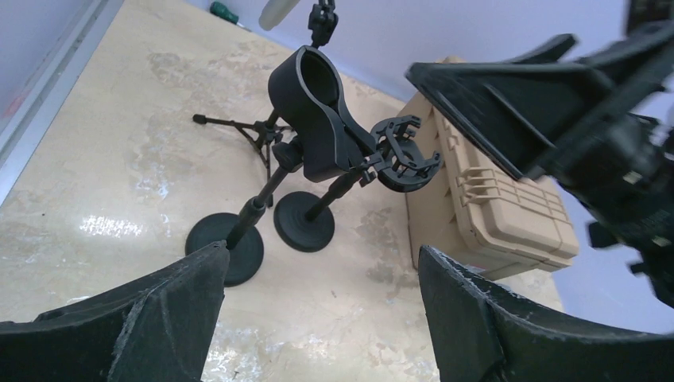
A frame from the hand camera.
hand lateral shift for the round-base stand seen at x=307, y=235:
left by 48 millimeters
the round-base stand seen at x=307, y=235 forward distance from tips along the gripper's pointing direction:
244 millimeters
